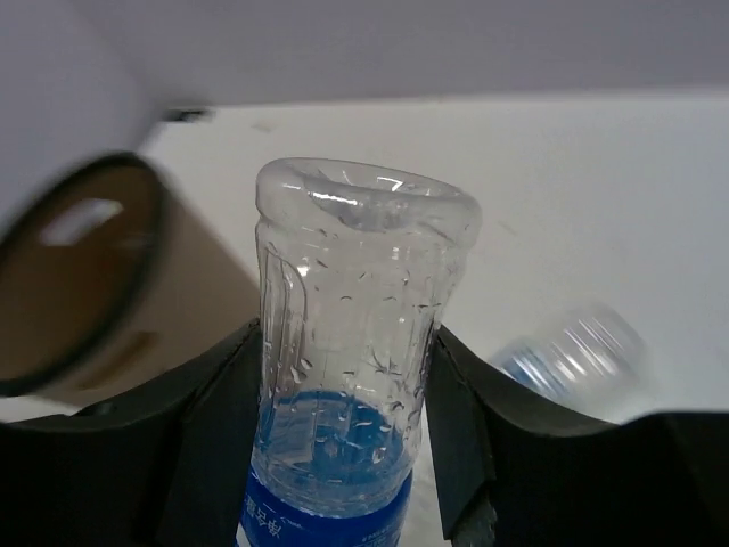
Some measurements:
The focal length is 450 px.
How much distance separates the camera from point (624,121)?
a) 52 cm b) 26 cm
a
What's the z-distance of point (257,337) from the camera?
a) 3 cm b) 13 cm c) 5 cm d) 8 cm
b
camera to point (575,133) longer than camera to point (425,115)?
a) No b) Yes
a
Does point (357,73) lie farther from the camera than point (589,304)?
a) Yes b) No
a
